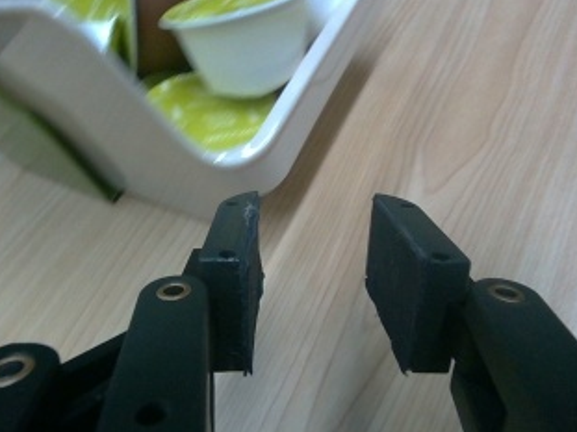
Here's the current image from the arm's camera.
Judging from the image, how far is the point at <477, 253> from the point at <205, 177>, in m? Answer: approximately 0.097 m
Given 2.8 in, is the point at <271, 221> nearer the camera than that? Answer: no
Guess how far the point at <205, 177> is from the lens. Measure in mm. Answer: approximately 134 mm
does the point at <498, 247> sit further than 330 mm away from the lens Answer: no
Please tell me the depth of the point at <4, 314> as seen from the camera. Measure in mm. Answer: approximately 207 mm
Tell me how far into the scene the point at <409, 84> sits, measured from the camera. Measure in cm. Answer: approximately 19.4 cm
